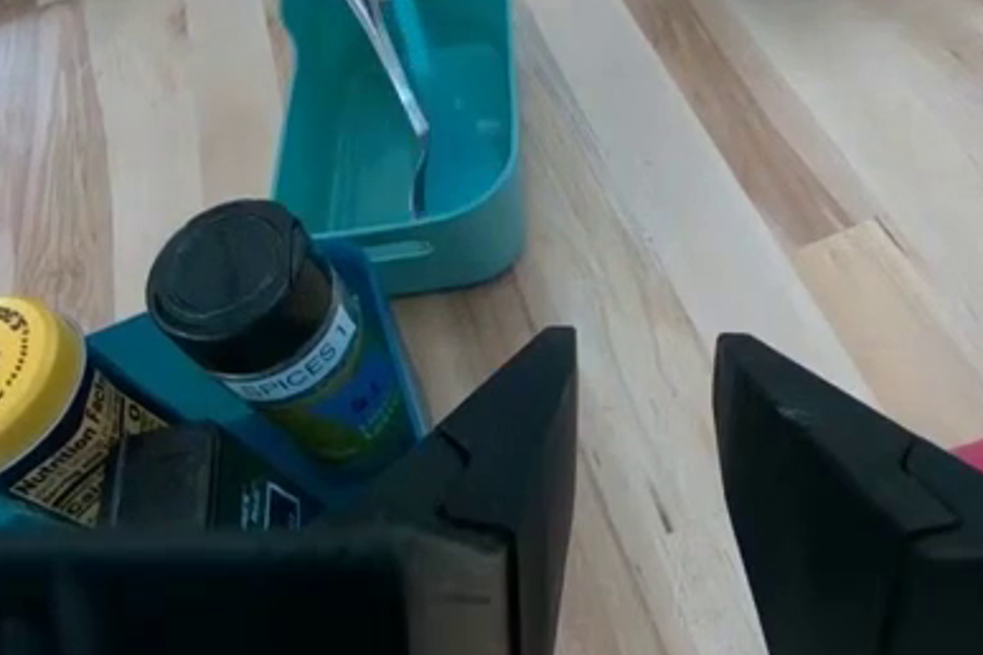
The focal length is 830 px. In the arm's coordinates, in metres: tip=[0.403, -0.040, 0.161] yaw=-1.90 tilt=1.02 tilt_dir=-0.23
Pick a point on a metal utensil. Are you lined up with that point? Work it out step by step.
Metal utensil: pixel (389, 46)
Spot straight below the gripper: (699, 636)
Error right in the image ≈ -0.111 m
Error up in the image ≈ 0.230 m
Image right, in the arm's axes = (cos(yaw), sin(yaw)) = (cos(-1.90), sin(-1.90)) = (-0.323, -0.946)
Image up, in the arm's axes = (-sin(yaw), cos(yaw)) = (0.946, -0.323)
Move = error right × image right + error up × image up = -0.111 × (-0.323, -0.946) + 0.230 × (0.946, -0.323) = (0.253, 0.031) m
New position = tip + move = (0.403, -0.040) + (0.253, 0.031) = (0.656, -0.009) m
Length of the move = √(0.253² + 0.031²) = 0.255 m
Lined up (within 0.02 m)? 0.255 ≥ 0.02, so no
